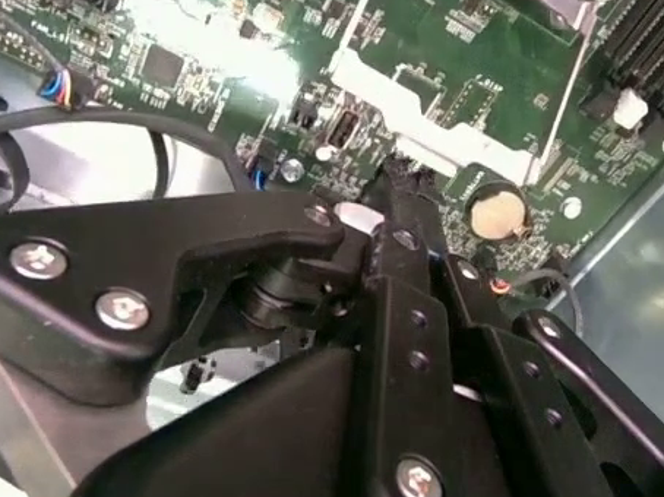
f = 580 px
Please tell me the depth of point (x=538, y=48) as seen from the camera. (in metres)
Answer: Roughly 0.174 m
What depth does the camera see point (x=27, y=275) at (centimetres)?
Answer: Roughly 6.8 cm
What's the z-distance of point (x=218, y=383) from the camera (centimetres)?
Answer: Roughly 14.8 cm
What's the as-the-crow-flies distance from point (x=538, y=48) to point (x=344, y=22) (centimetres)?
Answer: Roughly 6.0 cm
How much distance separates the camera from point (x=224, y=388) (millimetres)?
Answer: Roughly 147 mm
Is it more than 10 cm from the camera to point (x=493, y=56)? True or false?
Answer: True
